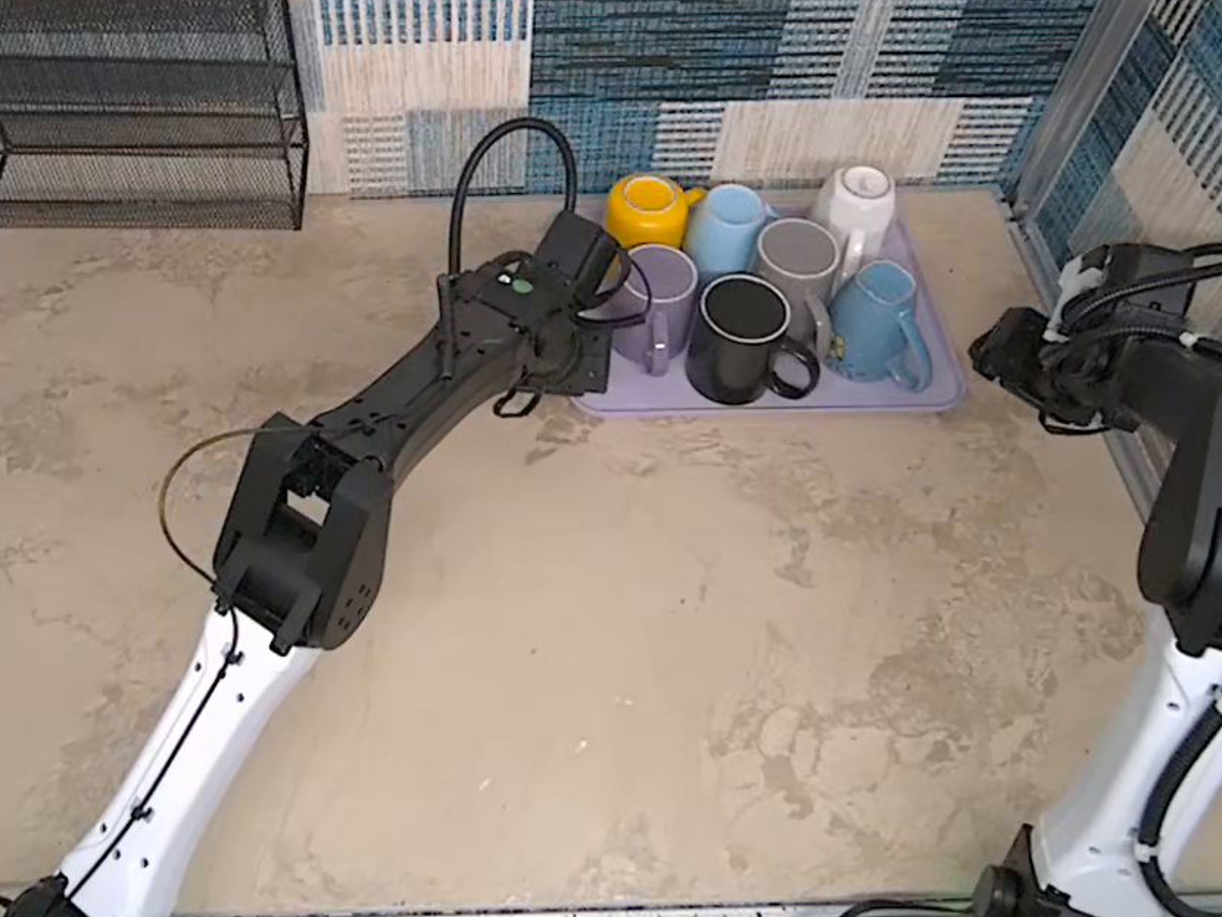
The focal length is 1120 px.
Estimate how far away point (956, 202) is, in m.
1.250
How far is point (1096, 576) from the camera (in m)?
0.952
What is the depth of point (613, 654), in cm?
91.1
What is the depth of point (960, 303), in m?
1.131
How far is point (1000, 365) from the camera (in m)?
0.951
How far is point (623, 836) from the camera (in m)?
0.824
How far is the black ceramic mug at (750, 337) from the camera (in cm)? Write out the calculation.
Real span ≈ 12.2 cm
Endpoints: (745, 273), (755, 401)
Apparent span = √((755 - 745)² + (401 - 273)²) = 128 px
Depth = focal length × real span / apparent span = 1120 × 12.2 / 128 = 106.8 cm
